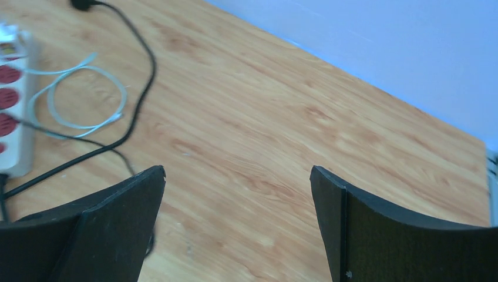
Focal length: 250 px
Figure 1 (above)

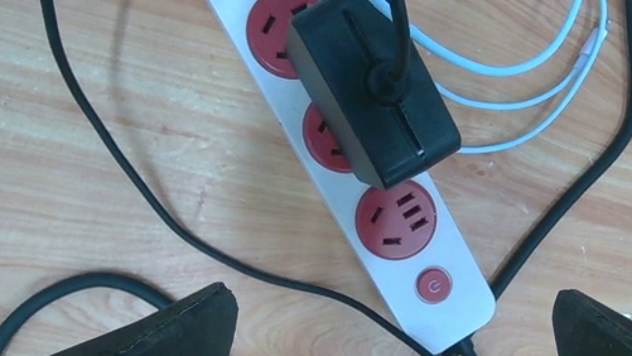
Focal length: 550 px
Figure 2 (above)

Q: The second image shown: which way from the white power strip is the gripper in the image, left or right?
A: left
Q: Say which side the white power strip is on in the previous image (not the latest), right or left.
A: left
